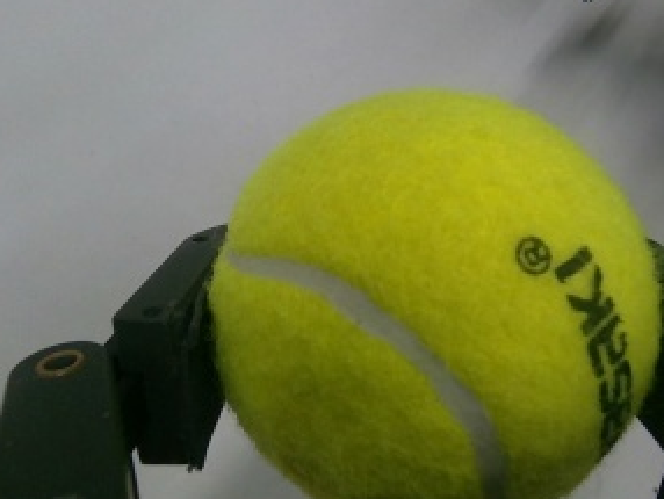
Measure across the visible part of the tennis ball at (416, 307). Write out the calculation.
Real span ≈ 4.9 cm
Edges: (212, 307), (658, 307)
Span in the image = 658 - 212 = 446 px
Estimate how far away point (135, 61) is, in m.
0.213
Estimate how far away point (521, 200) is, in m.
0.047
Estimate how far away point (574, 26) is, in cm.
29.2
